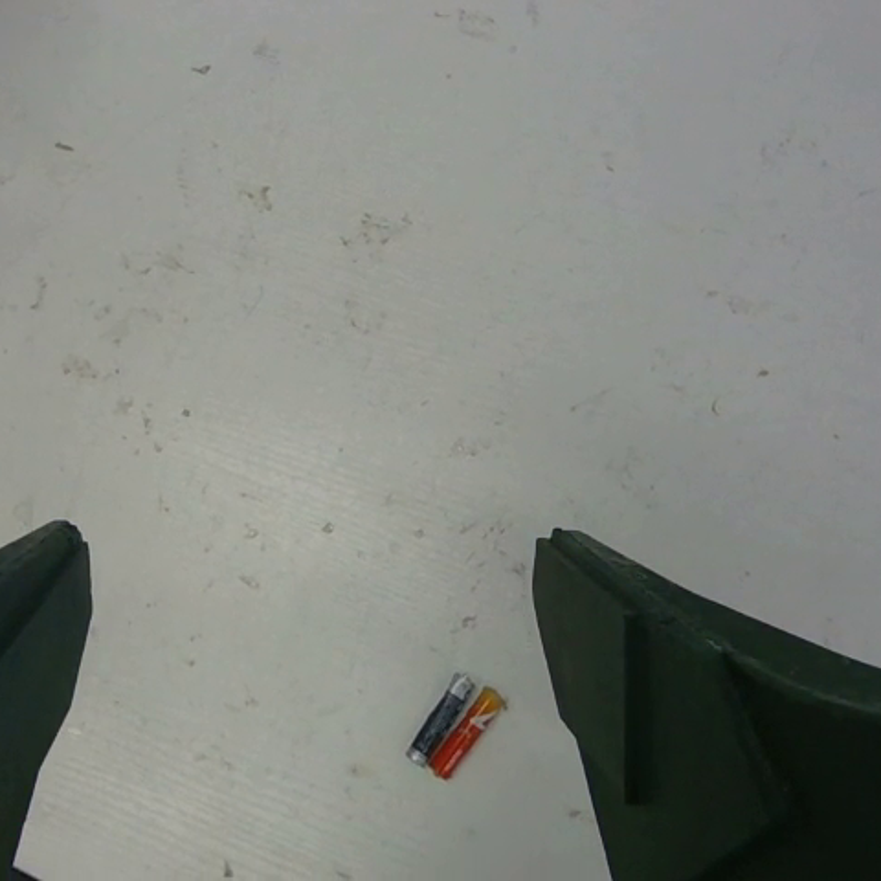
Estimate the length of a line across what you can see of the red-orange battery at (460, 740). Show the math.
Actual span ≈ 4.4 cm
Edges: (435, 773), (498, 692)
Span in the image = √((498 − 435)² + (773 − 692)²) = 103 px
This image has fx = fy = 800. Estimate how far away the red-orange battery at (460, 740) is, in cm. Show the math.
Distance = focal length × actual span ÷ span in the image = 800 × 4.4 ÷ 103 = 34.2 cm
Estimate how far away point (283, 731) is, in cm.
35.8
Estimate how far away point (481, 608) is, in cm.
36.3
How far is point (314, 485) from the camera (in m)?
0.388
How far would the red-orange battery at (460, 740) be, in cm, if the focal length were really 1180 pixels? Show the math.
Distance = focal length × actual span ÷ span in the image = 1180 × 4.4 ÷ 103 = 50.4 cm
